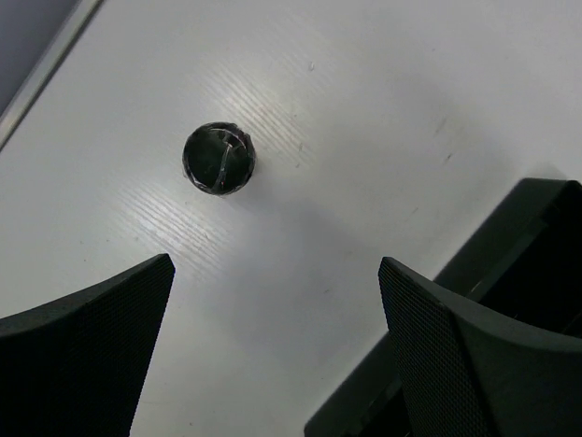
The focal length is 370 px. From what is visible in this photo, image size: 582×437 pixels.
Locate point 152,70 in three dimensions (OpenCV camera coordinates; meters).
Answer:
(-0.109, -0.117, 0.285)

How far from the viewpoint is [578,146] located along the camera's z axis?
1.051 ft

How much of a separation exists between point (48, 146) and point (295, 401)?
0.311 metres

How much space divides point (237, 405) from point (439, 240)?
24.2cm

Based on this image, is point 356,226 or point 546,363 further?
point 356,226

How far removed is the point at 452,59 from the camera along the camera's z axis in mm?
300

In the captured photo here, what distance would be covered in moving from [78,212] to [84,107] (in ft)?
0.279

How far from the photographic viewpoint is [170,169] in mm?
299

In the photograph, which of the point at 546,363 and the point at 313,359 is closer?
the point at 546,363

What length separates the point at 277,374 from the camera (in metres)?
0.339

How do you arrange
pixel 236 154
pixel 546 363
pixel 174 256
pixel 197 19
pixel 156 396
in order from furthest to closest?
1. pixel 156 396
2. pixel 174 256
3. pixel 197 19
4. pixel 236 154
5. pixel 546 363

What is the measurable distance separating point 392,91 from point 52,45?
27.1 cm

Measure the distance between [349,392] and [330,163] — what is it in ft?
0.670

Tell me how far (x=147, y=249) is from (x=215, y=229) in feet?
0.200

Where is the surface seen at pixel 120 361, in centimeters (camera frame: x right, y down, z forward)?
(-5.0, 4.2, 10.6)

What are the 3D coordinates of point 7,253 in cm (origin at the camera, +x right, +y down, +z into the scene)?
(-23.9, 2.9, 30.2)

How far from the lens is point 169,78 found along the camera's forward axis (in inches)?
11.30

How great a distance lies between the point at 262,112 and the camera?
297 mm

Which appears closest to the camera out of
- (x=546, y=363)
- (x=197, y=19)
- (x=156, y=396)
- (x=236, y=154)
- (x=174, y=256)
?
(x=546, y=363)

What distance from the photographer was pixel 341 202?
0.314 metres

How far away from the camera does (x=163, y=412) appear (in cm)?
33.9

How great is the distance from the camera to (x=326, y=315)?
1.089ft

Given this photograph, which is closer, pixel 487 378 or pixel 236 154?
pixel 487 378
